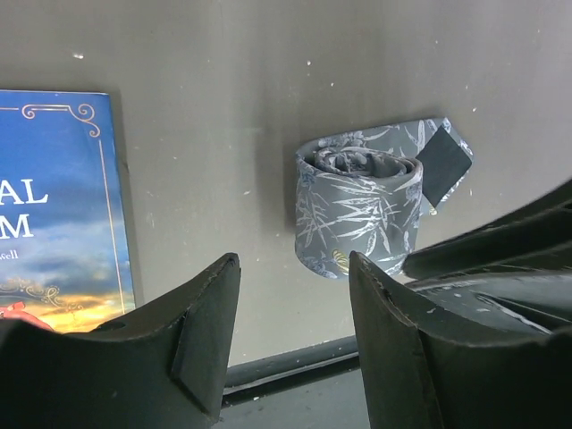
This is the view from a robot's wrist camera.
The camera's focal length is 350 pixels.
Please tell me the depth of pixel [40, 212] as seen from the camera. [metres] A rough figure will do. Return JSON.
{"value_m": 0.19}
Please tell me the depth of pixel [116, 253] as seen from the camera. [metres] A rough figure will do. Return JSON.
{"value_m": 0.21}
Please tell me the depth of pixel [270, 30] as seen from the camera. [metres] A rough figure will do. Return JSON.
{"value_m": 0.21}
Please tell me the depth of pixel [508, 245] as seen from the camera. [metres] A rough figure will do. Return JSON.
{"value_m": 0.16}
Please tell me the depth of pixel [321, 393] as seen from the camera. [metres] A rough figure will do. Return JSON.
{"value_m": 0.32}
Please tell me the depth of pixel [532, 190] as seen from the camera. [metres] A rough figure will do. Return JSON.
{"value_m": 0.34}
